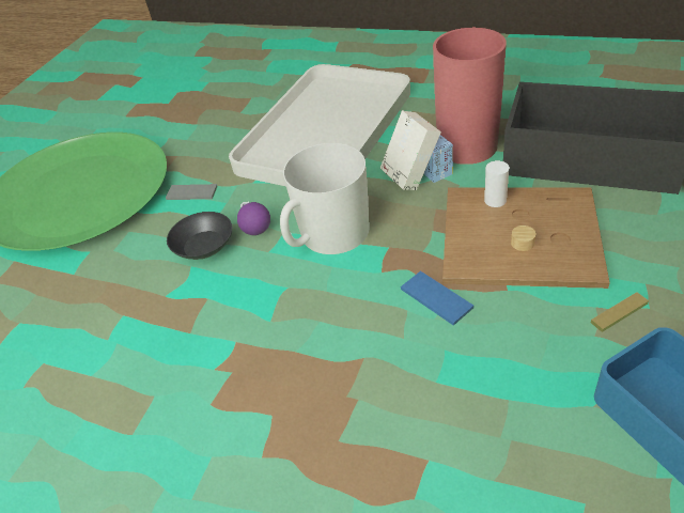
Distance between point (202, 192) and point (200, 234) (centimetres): 9.1
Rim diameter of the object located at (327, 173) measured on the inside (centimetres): 9.5
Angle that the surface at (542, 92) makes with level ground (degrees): 90
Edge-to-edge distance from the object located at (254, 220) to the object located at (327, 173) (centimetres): 3.7
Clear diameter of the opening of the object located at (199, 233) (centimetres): 8.1
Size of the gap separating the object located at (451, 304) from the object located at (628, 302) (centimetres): 12.0
